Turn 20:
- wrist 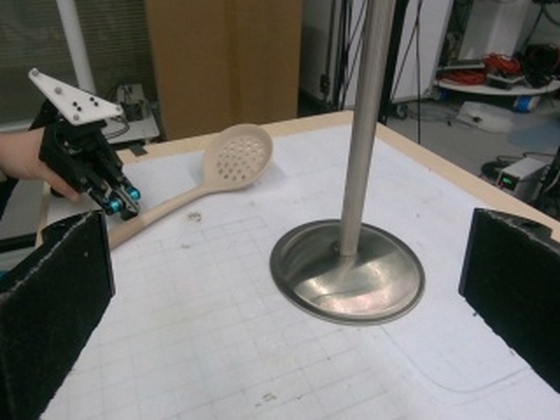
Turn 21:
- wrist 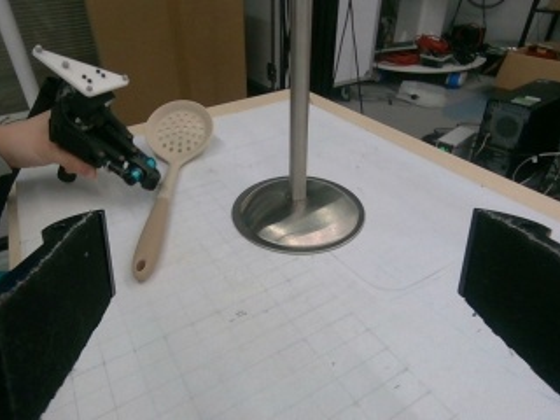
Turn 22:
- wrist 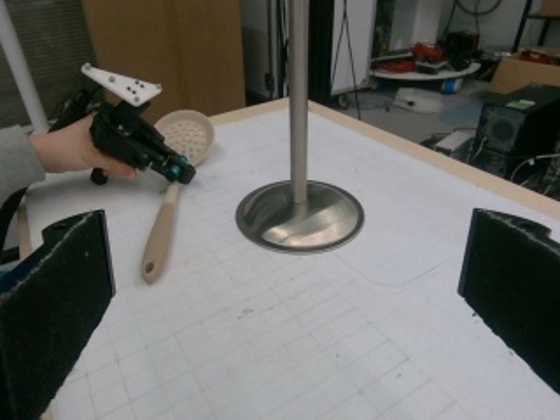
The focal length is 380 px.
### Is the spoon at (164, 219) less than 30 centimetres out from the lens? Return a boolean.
false

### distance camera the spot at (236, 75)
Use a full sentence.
The estimated depth of the spot at (236, 75) from the camera is 203.9 centimetres.

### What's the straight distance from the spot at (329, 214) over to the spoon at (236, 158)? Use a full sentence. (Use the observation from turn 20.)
The direct distance between the spot at (329, 214) and the spoon at (236, 158) works out to 16.4 centimetres.

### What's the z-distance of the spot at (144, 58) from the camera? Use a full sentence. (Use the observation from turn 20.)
Along the camera's viewing axis, the spot at (144, 58) is 244.6 centimetres out.

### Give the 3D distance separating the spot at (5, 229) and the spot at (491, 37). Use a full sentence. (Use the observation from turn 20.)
The 3D distance between the spot at (5, 229) and the spot at (491, 37) comes to 348.8 centimetres.

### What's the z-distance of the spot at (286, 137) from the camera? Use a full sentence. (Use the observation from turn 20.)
The spot at (286, 137) appears at a camera distance of 63.9 centimetres.

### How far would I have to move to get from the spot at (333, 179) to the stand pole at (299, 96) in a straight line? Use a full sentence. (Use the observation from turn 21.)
A straight line from the spot at (333, 179) to the stand pole at (299, 96) would be 15.9 centimetres long.

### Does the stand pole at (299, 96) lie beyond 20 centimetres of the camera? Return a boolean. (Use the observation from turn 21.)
true

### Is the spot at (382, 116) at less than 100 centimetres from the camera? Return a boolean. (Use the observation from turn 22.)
false

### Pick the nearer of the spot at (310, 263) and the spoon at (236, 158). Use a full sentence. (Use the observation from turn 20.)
Between the spot at (310, 263) and the spoon at (236, 158), the lens is nearest to the spot at (310, 263).

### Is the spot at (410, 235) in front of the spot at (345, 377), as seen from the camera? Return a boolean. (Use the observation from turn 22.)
false

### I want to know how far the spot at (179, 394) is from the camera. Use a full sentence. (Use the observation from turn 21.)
The estimated depth of the spot at (179, 394) from the camera is 25.5 centimetres.

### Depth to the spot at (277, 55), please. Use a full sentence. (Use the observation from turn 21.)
The estimated depth of the spot at (277, 55) from the camera is 255.4 centimetres.

